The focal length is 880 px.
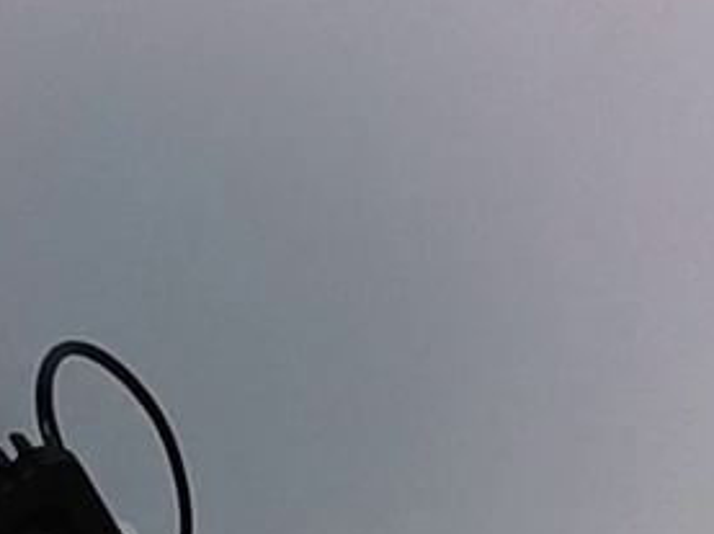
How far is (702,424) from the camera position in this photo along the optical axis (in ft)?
1.733

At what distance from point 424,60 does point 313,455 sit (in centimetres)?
24.6

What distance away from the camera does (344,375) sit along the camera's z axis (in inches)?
20.71

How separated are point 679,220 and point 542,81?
118 millimetres

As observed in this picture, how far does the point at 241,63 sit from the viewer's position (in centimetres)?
50.5

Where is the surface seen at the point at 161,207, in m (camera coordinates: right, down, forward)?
(-0.116, -0.036, 0.515)

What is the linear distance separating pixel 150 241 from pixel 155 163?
46mm

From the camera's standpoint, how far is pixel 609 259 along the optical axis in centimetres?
51.6

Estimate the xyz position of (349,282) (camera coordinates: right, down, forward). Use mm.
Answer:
(-5, 9, 519)

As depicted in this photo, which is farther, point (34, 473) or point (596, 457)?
point (596, 457)

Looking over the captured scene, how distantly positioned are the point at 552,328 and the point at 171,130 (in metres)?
0.256

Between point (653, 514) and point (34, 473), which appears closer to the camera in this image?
point (34, 473)

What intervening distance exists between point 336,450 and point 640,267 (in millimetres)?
217

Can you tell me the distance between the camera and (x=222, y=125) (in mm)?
509

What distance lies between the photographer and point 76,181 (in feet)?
1.685

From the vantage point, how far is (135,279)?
0.521 meters

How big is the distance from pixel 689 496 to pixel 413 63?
0.324 m

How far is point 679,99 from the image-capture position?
19.83 inches

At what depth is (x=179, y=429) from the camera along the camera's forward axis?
53.1cm

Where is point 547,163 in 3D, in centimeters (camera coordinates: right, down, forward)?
(11.2, -6.2, 51.0)
